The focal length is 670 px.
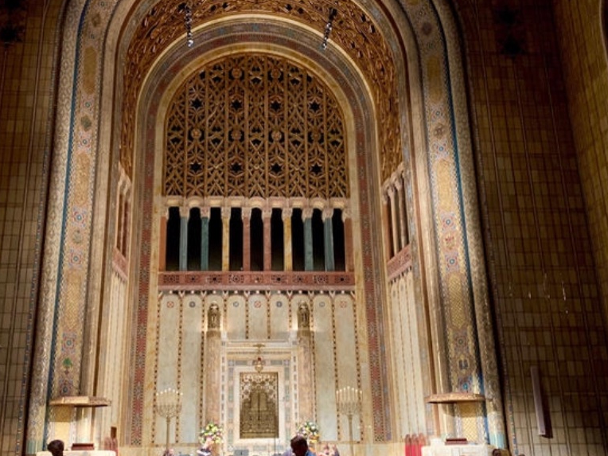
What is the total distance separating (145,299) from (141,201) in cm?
233

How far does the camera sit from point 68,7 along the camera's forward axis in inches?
453

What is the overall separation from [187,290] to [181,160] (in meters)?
3.33

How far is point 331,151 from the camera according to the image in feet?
57.1

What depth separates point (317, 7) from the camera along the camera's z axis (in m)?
15.7

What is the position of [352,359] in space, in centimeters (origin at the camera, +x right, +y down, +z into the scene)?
(113, 305, 1580)

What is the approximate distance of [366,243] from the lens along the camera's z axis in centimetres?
1650

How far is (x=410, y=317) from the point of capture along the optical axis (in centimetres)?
1422

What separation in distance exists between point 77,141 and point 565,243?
820 cm

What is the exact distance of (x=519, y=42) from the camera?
12.3 meters

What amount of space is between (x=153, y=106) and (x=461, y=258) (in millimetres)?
9019

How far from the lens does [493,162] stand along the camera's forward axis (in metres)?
11.5

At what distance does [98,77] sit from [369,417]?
9.32 meters

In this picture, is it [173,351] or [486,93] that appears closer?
[486,93]

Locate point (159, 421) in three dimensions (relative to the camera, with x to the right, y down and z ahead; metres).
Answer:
(-3.19, 4.26, 14.81)

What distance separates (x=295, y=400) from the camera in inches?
604

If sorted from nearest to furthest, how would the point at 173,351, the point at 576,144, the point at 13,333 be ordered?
the point at 13,333, the point at 576,144, the point at 173,351

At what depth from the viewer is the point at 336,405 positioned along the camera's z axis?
15394mm

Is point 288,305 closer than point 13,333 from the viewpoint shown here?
No

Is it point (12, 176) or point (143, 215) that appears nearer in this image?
point (12, 176)

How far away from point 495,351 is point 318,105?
29.6ft

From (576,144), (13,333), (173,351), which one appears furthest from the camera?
(173,351)

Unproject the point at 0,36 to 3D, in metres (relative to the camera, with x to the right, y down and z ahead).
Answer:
(-5.14, -3.25, 11.16)
